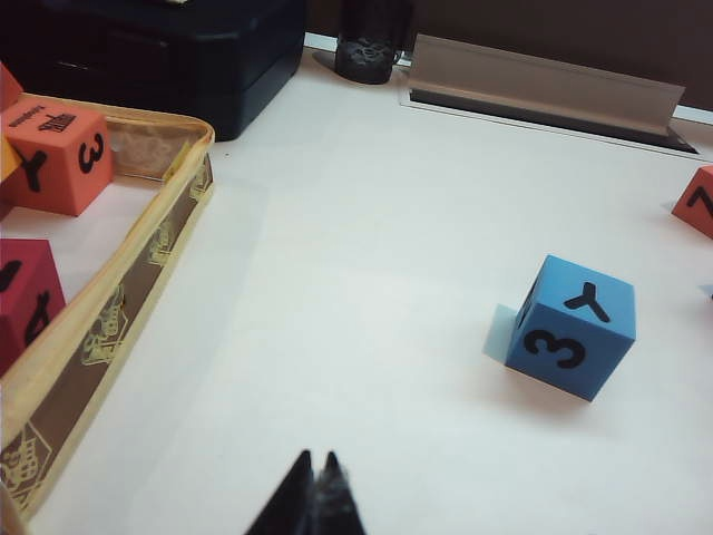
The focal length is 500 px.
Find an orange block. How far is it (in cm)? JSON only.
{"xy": [55, 156], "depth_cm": 30.1}
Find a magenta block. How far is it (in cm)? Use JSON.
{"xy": [27, 297], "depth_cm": 20.8}
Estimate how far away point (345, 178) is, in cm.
43.5
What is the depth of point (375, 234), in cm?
37.6
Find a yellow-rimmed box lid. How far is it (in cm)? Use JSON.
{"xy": [110, 324], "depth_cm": 23.6}
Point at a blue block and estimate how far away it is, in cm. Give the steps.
Pixel: (572, 327)
Endpoints: (551, 384), (599, 272)
Size in pixels = √((599 - 551)² + (384 - 272)²) = 122 px
Actual size ≈ 6.9 cm
Distance = focal length × actual size / size in pixels = 500 × 6.9 / 122 = 28.3 cm
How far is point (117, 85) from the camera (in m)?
0.408
